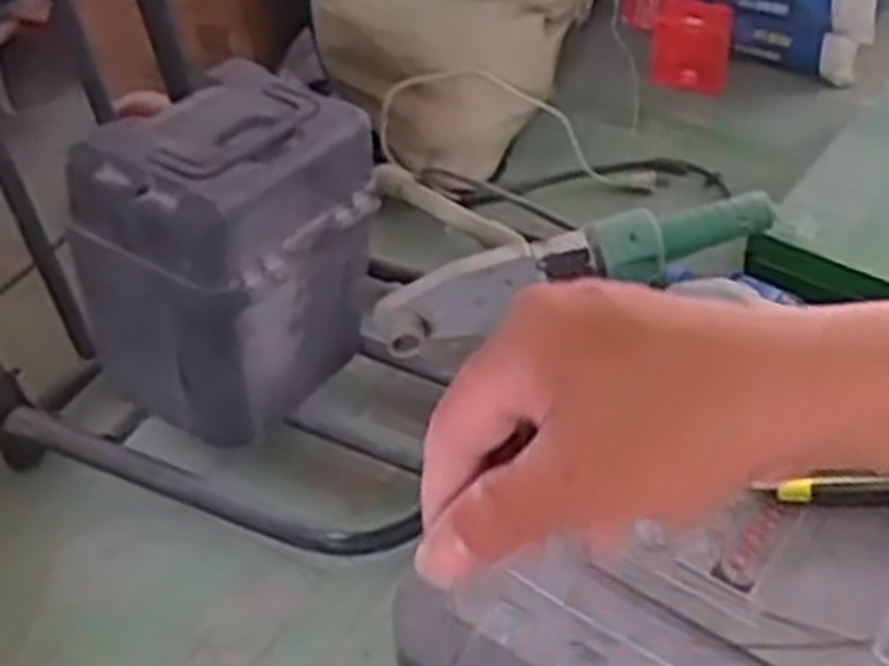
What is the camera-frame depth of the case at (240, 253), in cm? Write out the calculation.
Edges: (228, 62), (228, 446)
True span parallel to the image plane ≈ 27.1 cm
Span in the image = 446 - 62 = 384 px
Focal length ≈ 1180 px
Distance = focal length × true span / span in the image = 1180 × 27.1 / 384 = 83.3 cm
